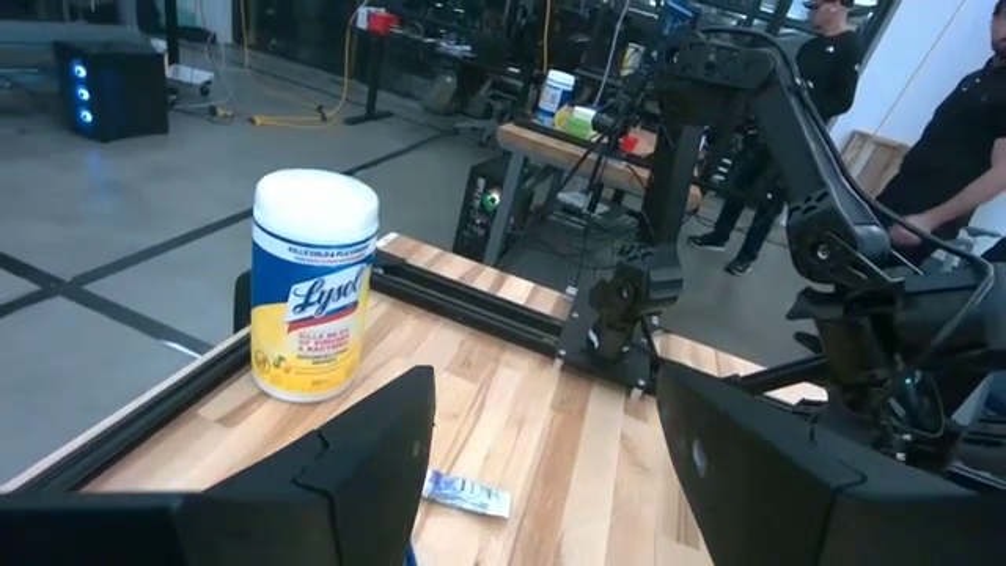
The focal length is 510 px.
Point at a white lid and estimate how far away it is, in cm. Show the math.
Location: (316, 205)
Edges: (255, 201), (378, 212)
Apparent size = sqrt((378 - 255)^2 + (212 - 201)^2) = 123 px
True size ≈ 10.1 cm
Distance = focal length * true size / apparent size = 510 * 10.1 / 123 = 41.9 cm
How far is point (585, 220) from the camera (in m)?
3.111
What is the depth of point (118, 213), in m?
2.388
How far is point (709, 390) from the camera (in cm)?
9.0
